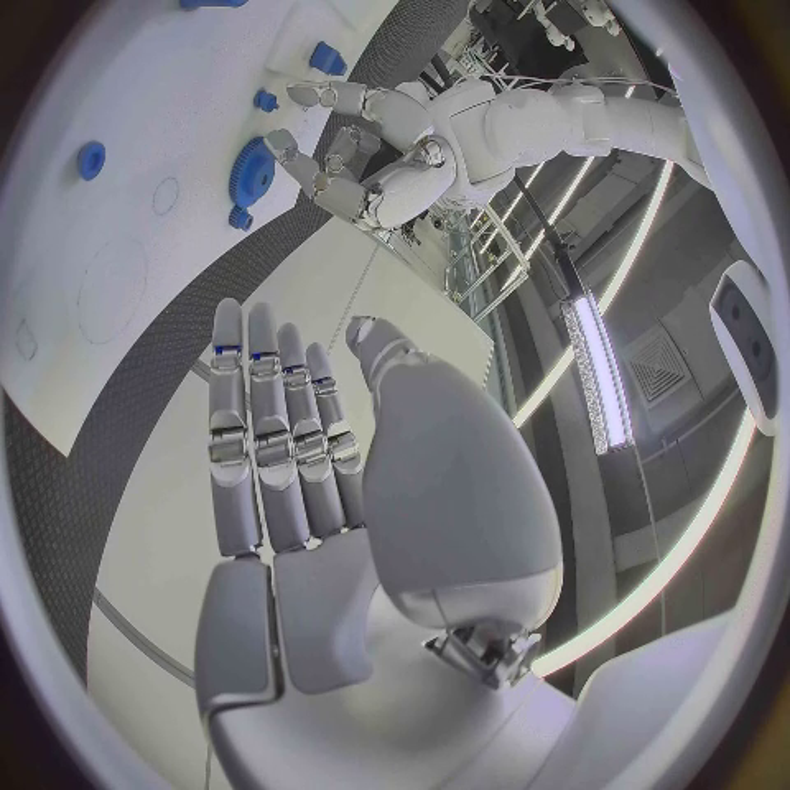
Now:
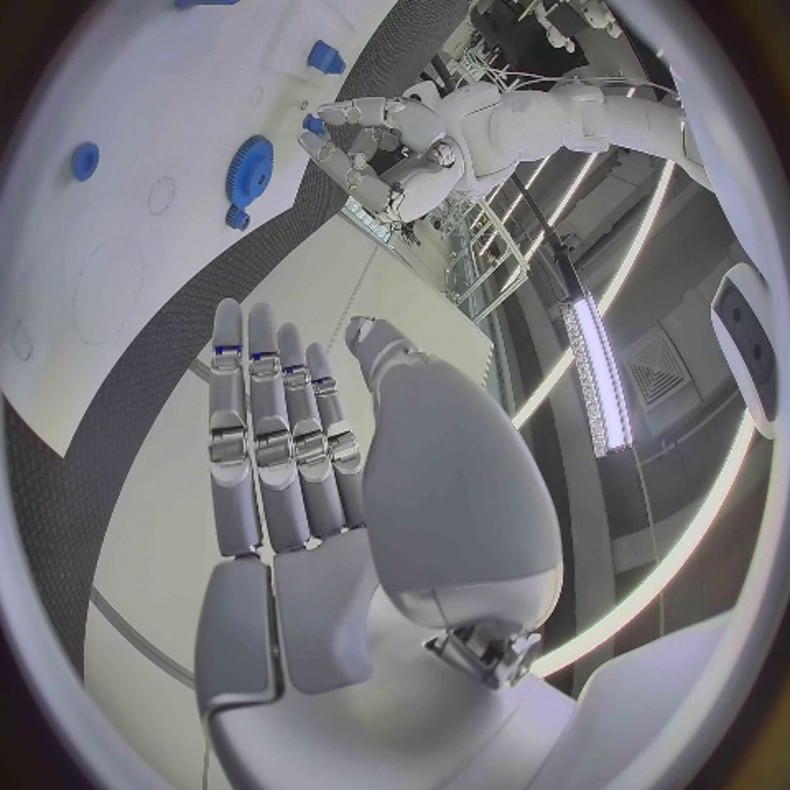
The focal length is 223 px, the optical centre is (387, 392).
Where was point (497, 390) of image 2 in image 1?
[498, 389]
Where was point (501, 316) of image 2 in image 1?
[501, 315]
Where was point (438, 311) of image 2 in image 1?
[439, 310]
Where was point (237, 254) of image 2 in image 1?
[240, 254]
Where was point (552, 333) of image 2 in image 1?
[552, 331]
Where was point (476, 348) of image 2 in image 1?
[477, 346]
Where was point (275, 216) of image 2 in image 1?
[277, 216]
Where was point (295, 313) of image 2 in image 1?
[295, 313]
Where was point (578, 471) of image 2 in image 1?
[579, 469]
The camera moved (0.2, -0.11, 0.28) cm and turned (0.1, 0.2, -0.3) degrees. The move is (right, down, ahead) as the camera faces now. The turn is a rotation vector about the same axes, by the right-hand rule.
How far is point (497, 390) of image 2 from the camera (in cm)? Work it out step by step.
Match in image 1: (498, 389)
Lens distortion: too large to triangulate
Depth ≈ 206.9 cm
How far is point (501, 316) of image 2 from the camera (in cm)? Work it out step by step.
Match in image 1: (501, 315)
Lens distortion: too large to triangulate
Depth ≈ 227.5 cm
